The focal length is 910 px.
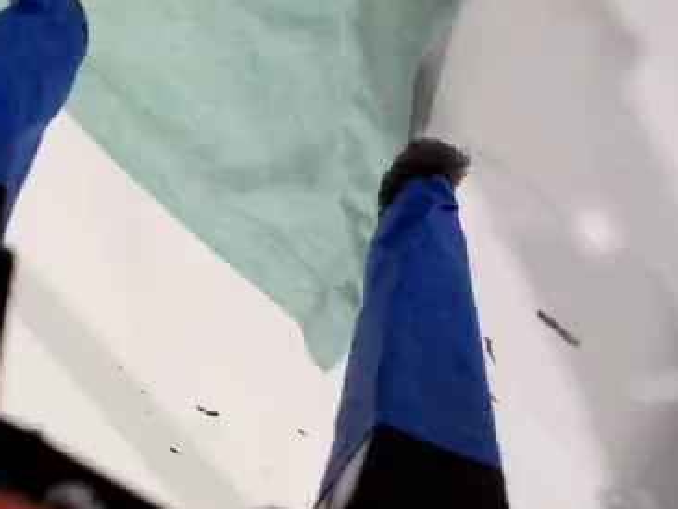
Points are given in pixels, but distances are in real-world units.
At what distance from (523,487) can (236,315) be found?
12.6cm

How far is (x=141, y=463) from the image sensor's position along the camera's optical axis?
1.371ft

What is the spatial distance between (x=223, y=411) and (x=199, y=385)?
1.5 centimetres

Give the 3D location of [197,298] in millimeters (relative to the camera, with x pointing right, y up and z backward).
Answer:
(-56, -17, -361)

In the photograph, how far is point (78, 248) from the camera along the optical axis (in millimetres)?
383

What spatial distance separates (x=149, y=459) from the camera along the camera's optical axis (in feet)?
1.36

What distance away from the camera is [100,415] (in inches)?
16.51

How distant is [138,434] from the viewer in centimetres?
41.1

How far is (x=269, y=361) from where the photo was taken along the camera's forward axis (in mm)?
354

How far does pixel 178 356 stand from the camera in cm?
37.9

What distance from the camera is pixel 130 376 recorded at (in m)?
0.40

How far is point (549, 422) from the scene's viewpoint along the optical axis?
28.2 centimetres

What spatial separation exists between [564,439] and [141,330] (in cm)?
18.6

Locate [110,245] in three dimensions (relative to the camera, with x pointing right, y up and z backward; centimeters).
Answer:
(-9.2, 0.4, -37.4)

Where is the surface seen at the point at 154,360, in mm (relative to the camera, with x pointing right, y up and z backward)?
(-77, -44, -387)
